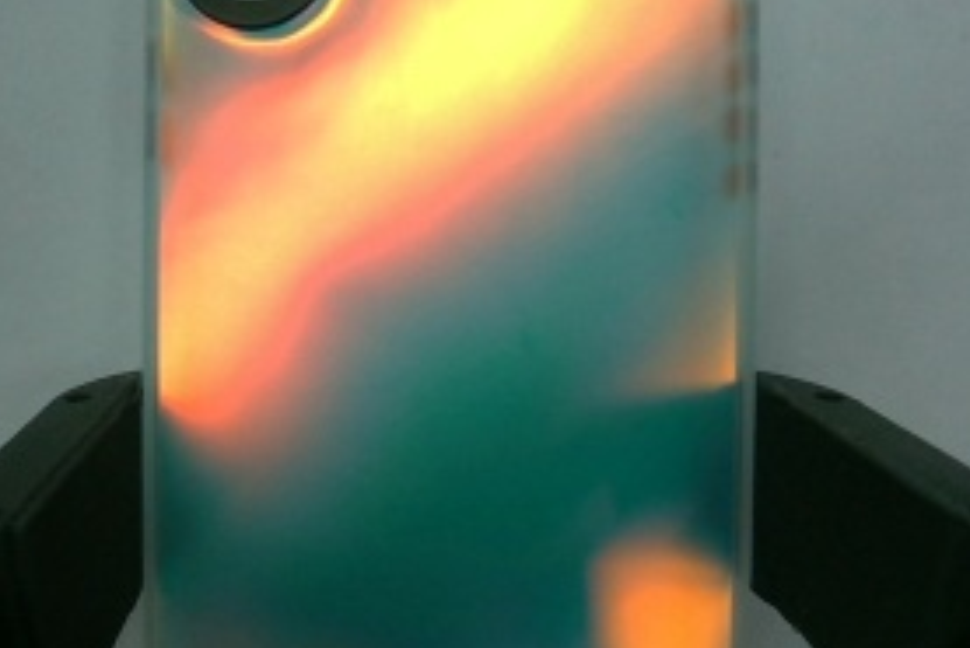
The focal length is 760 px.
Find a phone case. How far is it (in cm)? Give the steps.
Position in the image: (453, 166)
Opposite edges: (152, 360), (744, 360)
Size in pixels = 744 - 152 = 592 px
True size ≈ 6.4 cm
Distance = focal length × true size / size in pixels = 760 × 6.4 / 592 = 8.2 cm
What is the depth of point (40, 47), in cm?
10.3
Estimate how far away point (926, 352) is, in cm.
10.4
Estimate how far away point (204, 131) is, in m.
0.082
